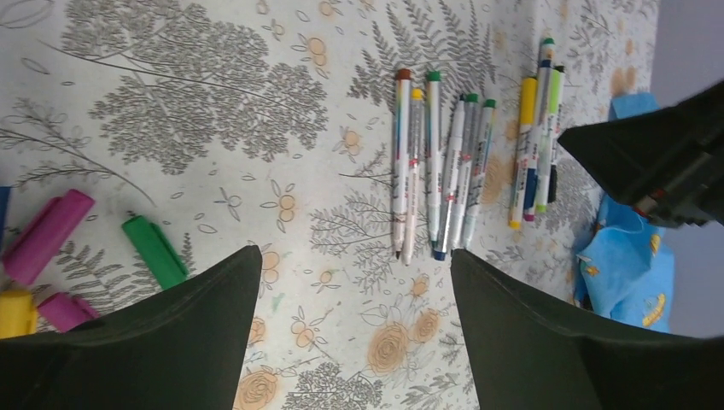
Query: For my lab report, what is the width of the magenta pen cap at (33, 248)? Report lengths in meters.
Result: Somewhere near 0.015 m.
Query: Which is nearer to the camera, would you say: the yellow cap at (528, 85) or the magenta pen cap at (33, 248)?
Result: The magenta pen cap sits closer.
